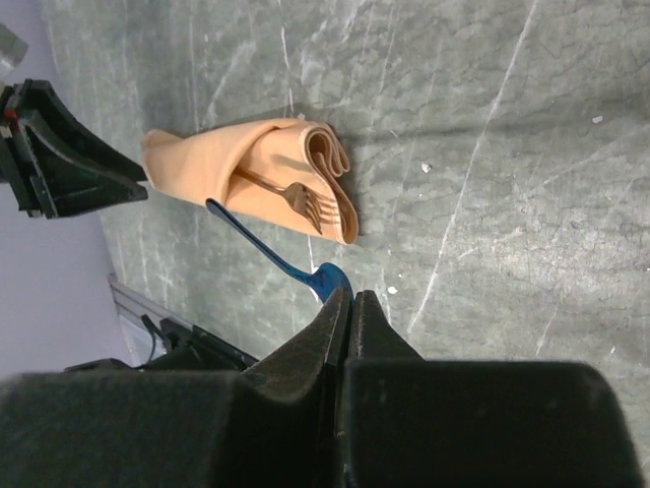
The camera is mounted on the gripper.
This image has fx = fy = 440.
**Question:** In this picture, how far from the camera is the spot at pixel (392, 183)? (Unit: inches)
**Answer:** I'd estimate 11.2 in.

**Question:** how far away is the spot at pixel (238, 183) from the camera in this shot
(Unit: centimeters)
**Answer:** Estimated at 37.6 cm.

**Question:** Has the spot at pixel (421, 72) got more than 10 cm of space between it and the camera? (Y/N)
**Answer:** Y

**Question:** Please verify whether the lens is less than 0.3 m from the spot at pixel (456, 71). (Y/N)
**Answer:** Y

